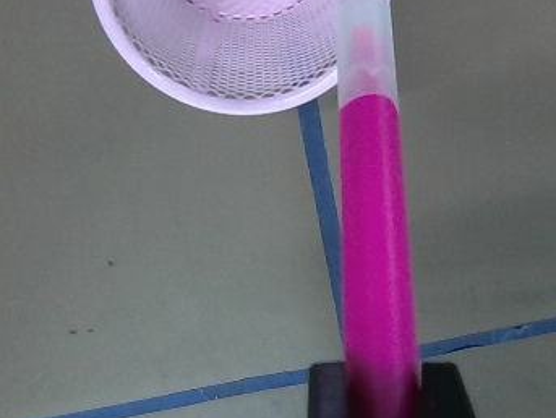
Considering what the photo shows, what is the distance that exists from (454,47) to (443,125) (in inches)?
1.52

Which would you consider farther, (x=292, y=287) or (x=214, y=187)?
(x=292, y=287)

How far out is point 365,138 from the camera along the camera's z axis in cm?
17.5

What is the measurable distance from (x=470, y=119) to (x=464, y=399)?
23.1 cm

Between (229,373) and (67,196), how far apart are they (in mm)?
132

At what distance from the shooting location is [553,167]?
366 mm

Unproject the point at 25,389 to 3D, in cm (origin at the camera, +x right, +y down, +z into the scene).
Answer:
(-13.3, 9.4, 41.7)

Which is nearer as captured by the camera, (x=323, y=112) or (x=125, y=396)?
(x=323, y=112)

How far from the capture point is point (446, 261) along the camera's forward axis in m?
0.390

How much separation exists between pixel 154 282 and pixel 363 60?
0.231m

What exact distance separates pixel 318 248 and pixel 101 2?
0.194 meters

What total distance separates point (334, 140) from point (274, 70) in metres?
0.100

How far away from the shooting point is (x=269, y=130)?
0.350 meters

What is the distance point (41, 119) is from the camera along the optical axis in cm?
34.3

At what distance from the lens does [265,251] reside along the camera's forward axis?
38.2cm

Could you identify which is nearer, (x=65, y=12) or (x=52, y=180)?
(x=65, y=12)

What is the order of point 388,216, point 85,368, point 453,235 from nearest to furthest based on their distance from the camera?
point 388,216 → point 453,235 → point 85,368

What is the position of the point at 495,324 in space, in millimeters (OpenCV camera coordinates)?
(119, 63, 412)

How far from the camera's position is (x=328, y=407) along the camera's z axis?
141 mm

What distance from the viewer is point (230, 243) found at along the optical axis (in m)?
0.379

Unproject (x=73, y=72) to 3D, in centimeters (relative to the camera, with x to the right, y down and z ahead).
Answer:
(-8.9, -6.0, 33.2)

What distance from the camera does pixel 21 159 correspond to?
35.2cm

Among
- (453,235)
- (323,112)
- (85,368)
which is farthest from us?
(85,368)
